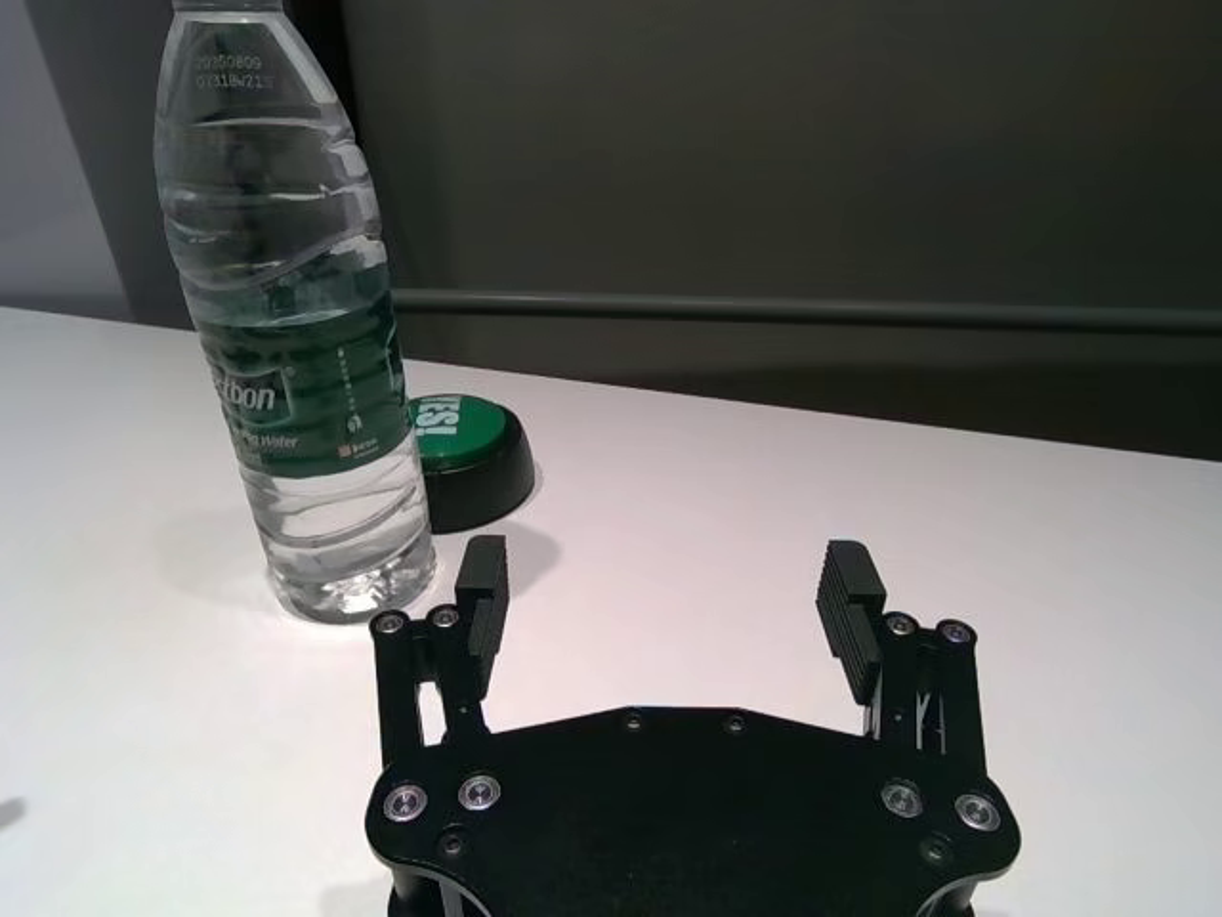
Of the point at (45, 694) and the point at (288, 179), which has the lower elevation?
the point at (45, 694)

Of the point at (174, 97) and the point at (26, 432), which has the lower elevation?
the point at (26, 432)

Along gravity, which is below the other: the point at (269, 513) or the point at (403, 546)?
the point at (403, 546)

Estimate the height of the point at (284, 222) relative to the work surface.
approximately 146 mm

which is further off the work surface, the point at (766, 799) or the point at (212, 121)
the point at (212, 121)

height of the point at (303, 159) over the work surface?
approximately 161 mm

